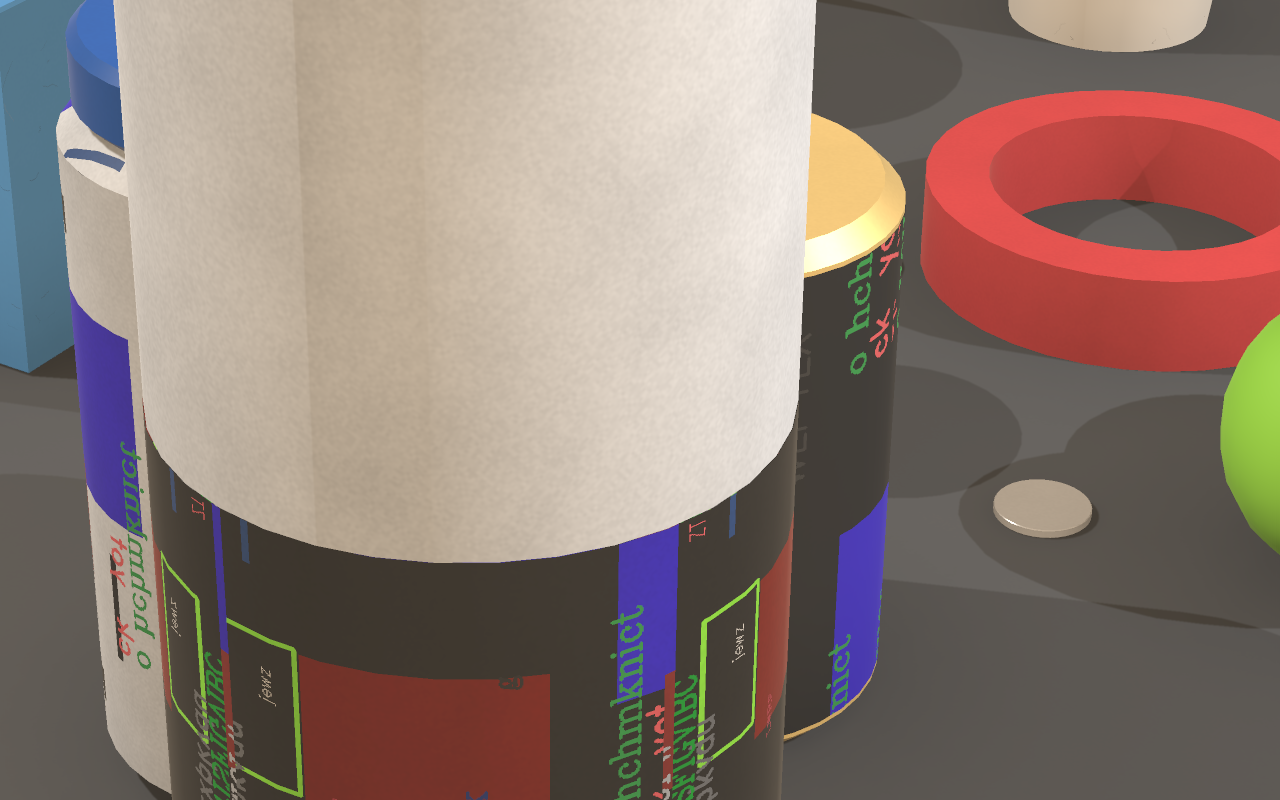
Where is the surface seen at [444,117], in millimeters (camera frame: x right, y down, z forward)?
(-22, -32, 360)

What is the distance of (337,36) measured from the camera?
0.36 m

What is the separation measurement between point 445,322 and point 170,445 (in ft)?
0.17

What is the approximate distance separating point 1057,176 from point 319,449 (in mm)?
466

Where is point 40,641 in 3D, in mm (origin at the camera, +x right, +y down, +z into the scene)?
(-122, 49, 647)

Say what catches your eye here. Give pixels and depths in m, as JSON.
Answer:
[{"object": "coin", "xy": [1042, 508], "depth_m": 0.693}]

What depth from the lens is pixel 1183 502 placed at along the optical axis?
2.296 feet

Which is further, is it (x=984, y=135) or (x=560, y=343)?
(x=984, y=135)

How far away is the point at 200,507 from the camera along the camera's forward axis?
0.40 metres

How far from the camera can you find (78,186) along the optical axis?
54.1 centimetres

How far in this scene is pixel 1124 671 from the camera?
0.64 m

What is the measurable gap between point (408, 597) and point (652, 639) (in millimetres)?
33

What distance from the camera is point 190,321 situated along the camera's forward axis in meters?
0.39

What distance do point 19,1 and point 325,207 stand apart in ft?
1.16

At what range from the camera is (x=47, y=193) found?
2.392 feet

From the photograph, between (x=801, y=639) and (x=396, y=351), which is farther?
(x=801, y=639)

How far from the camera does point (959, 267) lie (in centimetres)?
76.8

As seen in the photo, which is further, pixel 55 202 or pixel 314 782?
pixel 55 202
